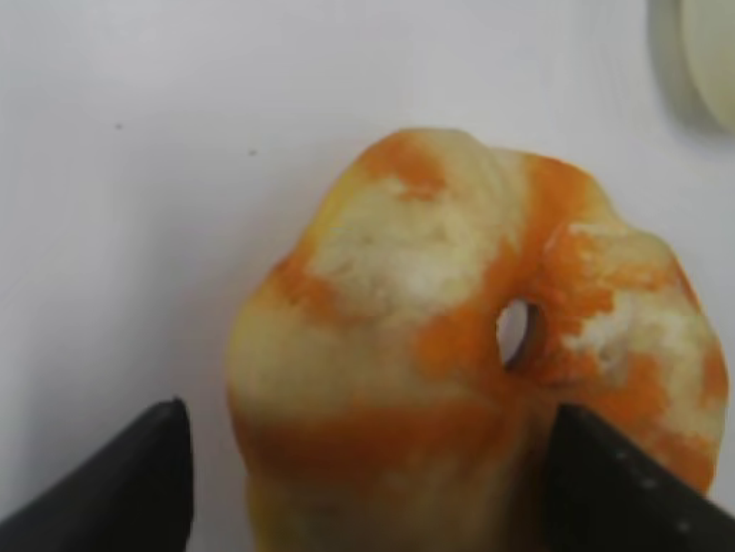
**At which pixel can you see a croissant, and how far away, in centimetres?**
(468, 378), 10.4 cm

